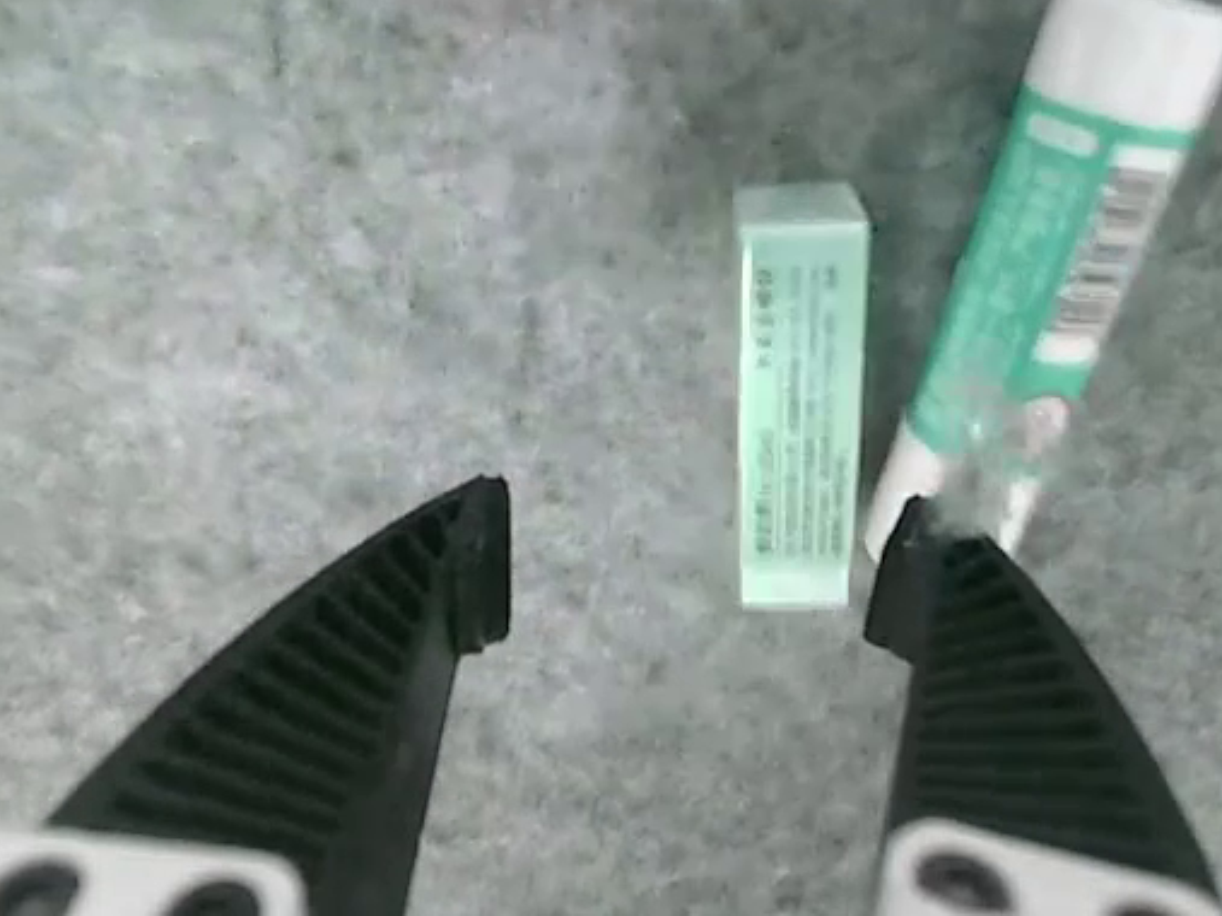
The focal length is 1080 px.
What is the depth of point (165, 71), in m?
0.149
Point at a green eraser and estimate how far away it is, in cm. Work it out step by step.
Location: (801, 391)
Edges: (802, 184), (807, 608)
Apparent span = sqrt((807 - 802)**2 + (608 - 184)**2) = 424 px
True span ~ 6.2 cm
Distance from the camera = focal length * true span / apparent span = 1080 * 6.2 / 424 = 15.8 cm
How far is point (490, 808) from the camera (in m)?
0.200
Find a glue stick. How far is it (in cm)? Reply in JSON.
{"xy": [1047, 239], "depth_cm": 13.5}
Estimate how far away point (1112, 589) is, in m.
0.180
